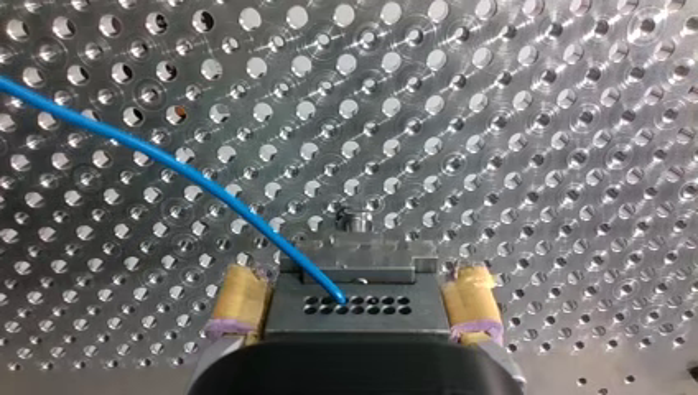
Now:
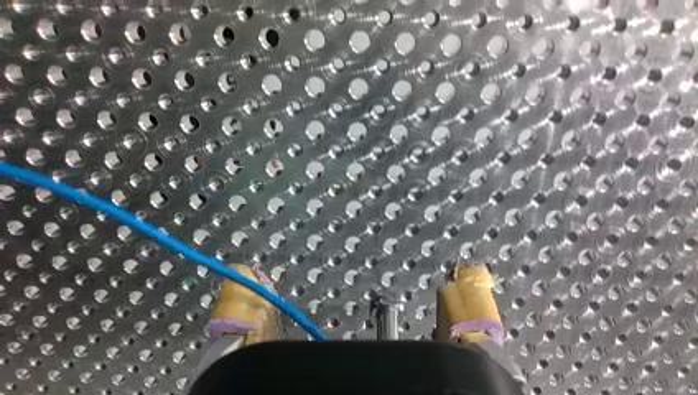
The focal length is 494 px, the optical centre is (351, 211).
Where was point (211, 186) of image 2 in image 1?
[197, 138]
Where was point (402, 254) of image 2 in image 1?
[404, 193]
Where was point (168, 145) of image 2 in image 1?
[146, 97]
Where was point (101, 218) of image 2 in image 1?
[85, 182]
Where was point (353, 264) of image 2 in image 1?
[353, 208]
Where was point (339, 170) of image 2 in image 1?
[332, 107]
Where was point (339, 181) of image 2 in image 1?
[333, 122]
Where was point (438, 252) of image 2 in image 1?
[442, 188]
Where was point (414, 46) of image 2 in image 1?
out of view
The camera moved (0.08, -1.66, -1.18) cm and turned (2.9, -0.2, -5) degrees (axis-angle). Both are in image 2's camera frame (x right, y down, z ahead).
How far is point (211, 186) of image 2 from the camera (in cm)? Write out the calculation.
Match in image 1: (197, 138)
Lens distortion: small
Corrected for the turn = (197, 138) rotated by (-2.9, 0.2, 5) degrees = (206, 150)
Parallax in y = 150 − 186 = -36 px
Pixels from centre = 150 − 211 = -61 px
Depth = (focal length × move down − pixels from centre × move ahead) ÷ parallax = (494 × (-1.66) − (-61) × (-1.18)) ÷ (-36) = (-820.04 − 71.98) ÷ (-36) = -892.02 ÷ (-36) = 24.8 cm
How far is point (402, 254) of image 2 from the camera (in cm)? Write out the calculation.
Match in image 1: (404, 193)
Lens distortion: small
Corrected for the turn = (404, 193) rotated by (-2.9, 0.2, 5) degrees = (406, 223)
Parallax in y = 223 − 254 = -31 px
Pixels from centre = 223 − 211 = 12 px
Depth = (focal length × move down − pixels from centre × move ahead) ÷ parallax = (494 × (-1.66) − 12 × (-1.18)) ÷ (-31) = (-820.04 − (-14.16)) ÷ (-31) = -805.88 ÷ (-31) = 26.0 cm
